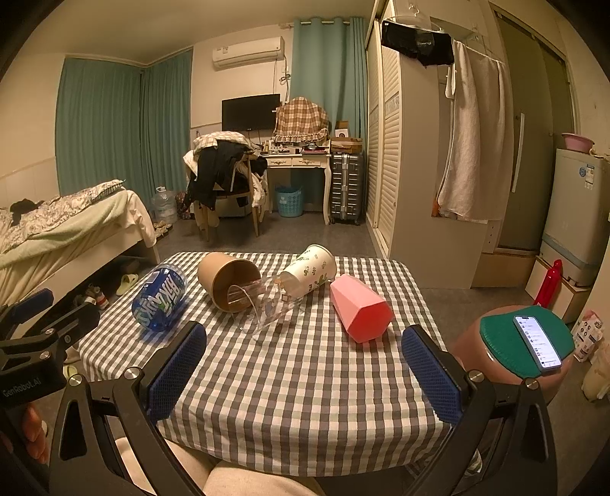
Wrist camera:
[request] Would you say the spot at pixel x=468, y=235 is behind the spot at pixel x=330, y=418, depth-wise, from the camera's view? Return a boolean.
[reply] True
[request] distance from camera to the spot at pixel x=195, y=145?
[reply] About 1517 mm.
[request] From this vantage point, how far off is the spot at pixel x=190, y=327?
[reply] About 93 mm.
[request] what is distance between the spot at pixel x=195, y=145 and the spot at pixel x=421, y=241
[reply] About 1699 mm.
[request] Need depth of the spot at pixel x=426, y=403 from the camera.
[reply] About 198 mm.
